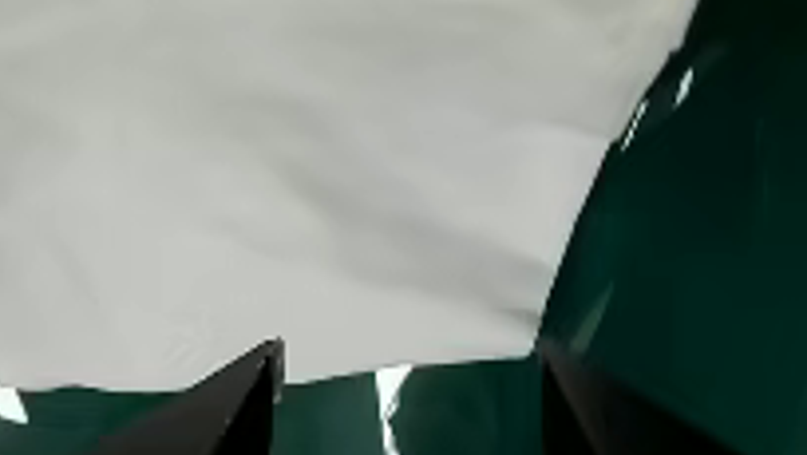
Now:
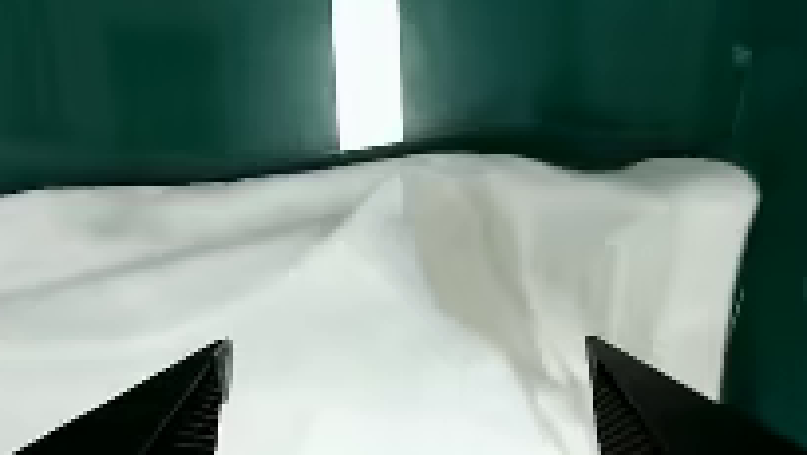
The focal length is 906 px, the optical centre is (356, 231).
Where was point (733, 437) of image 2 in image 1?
on the gripper
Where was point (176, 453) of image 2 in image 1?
on the gripper
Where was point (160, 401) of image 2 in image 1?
on the gripper
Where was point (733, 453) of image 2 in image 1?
on the gripper
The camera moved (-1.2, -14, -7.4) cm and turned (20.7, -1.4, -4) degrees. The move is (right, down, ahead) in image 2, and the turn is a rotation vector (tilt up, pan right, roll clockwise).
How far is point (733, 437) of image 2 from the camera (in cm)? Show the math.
In image 1: it moves with the camera, so can't triangulate
Depth ~ 12.8 cm
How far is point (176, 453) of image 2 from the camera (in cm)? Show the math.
In image 1: it moves with the camera, so can't triangulate
Depth ~ 14.0 cm
